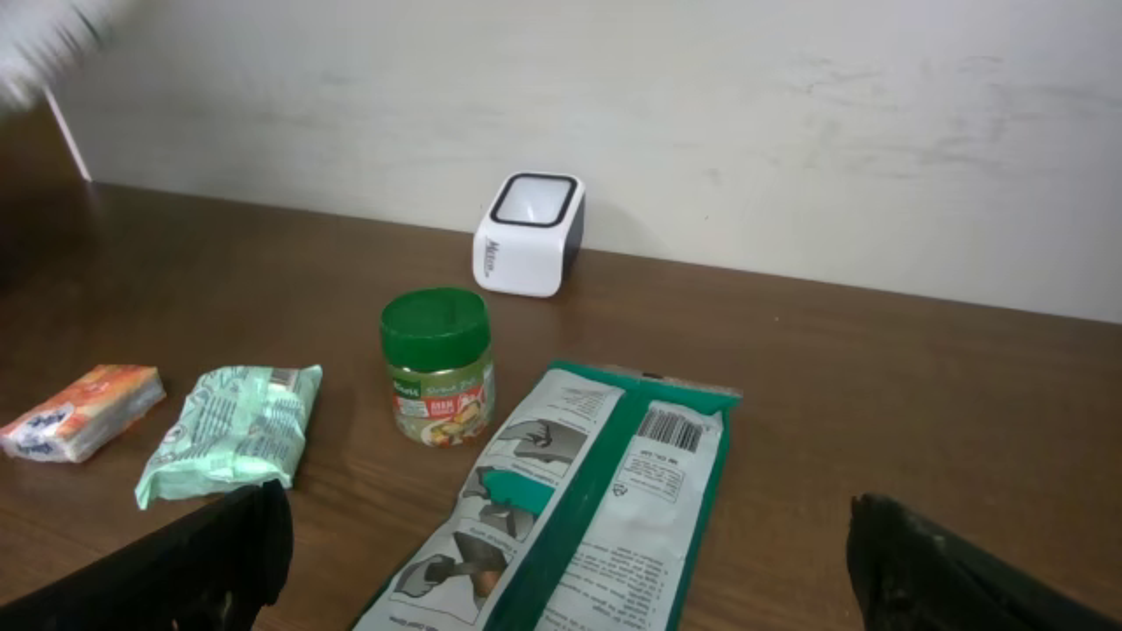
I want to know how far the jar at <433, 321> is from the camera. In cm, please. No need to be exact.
34

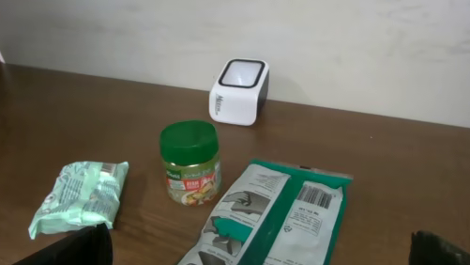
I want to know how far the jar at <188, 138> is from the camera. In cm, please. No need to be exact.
34

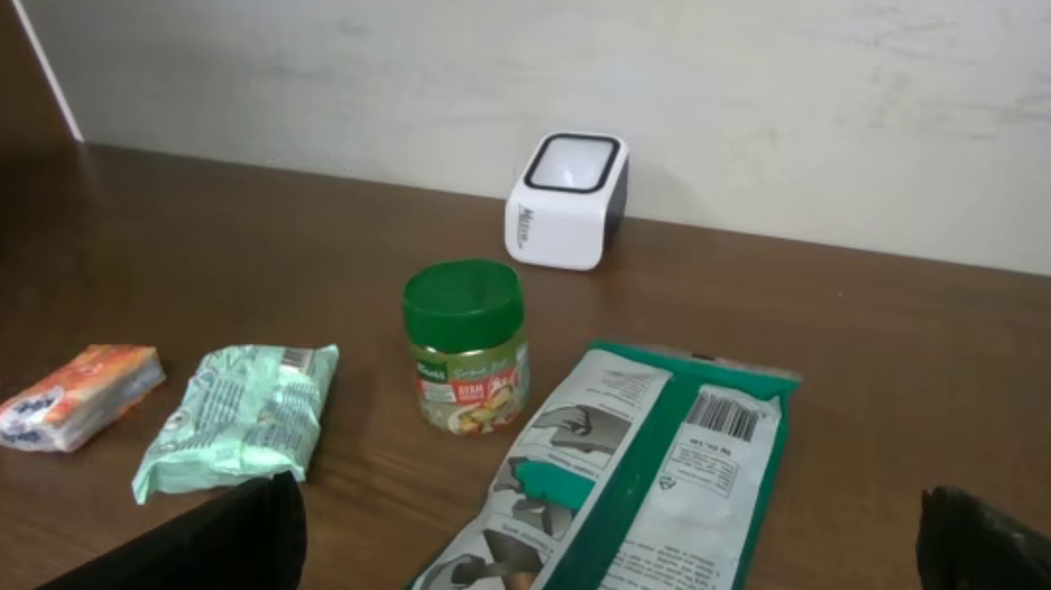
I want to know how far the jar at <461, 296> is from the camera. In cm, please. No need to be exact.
34

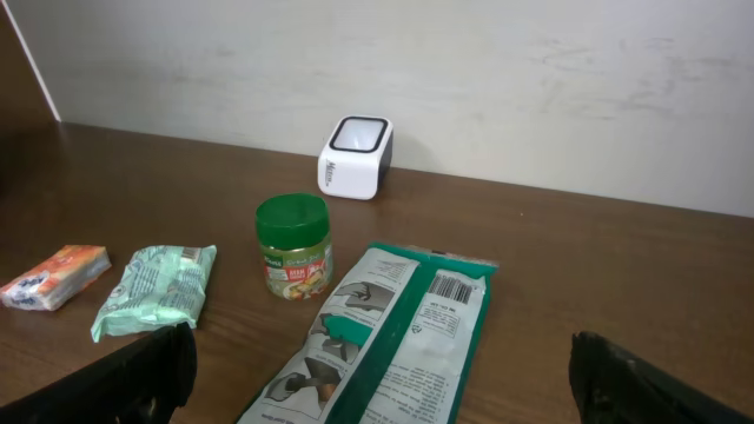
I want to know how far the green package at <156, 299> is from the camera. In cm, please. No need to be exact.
32

